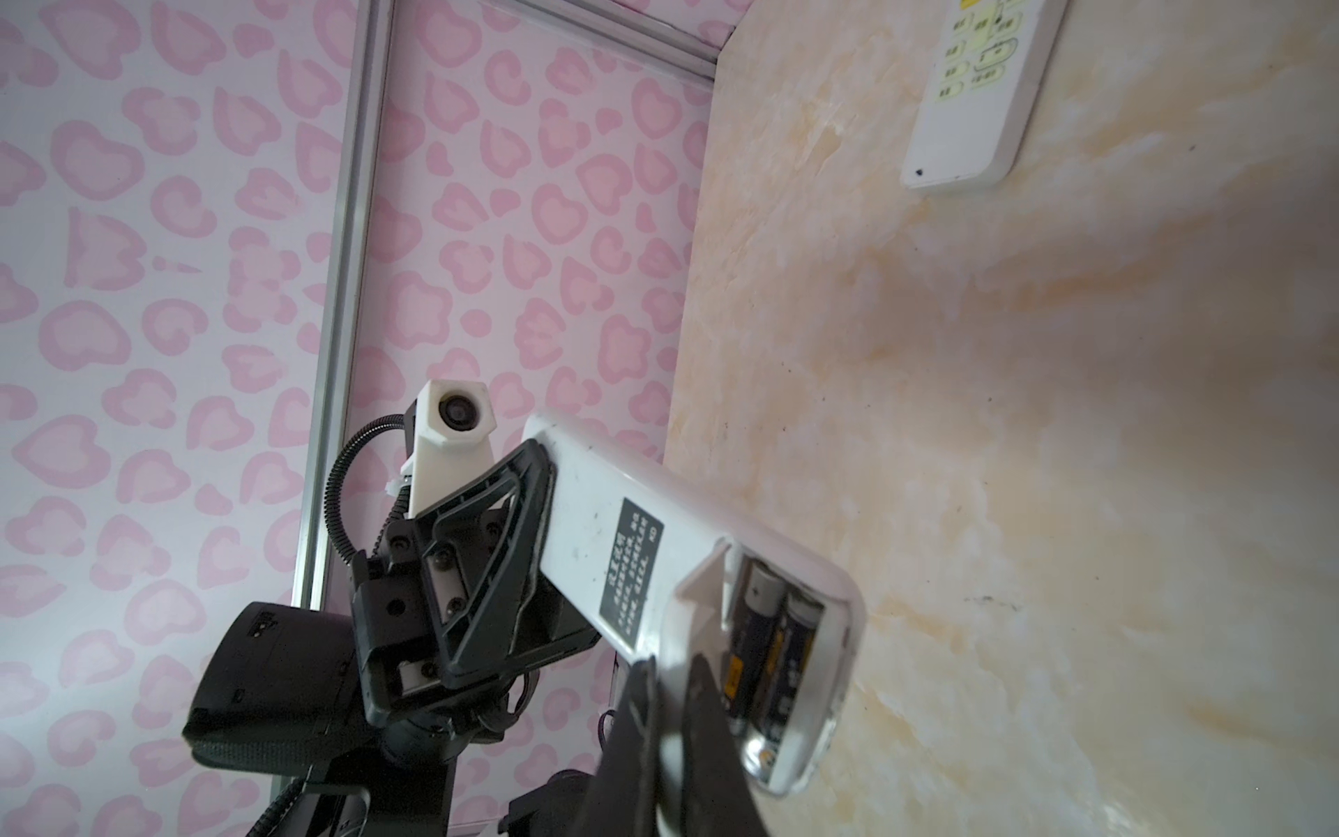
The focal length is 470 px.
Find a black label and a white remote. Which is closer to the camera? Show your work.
Black label: at (639, 527), depth ≈ 13.3 cm
White remote: at (997, 39), depth ≈ 20.4 cm
Comparison: 13.3 < 20.4
Closer to the camera: black label
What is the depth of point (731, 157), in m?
0.507
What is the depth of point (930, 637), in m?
0.216
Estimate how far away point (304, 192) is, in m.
0.537
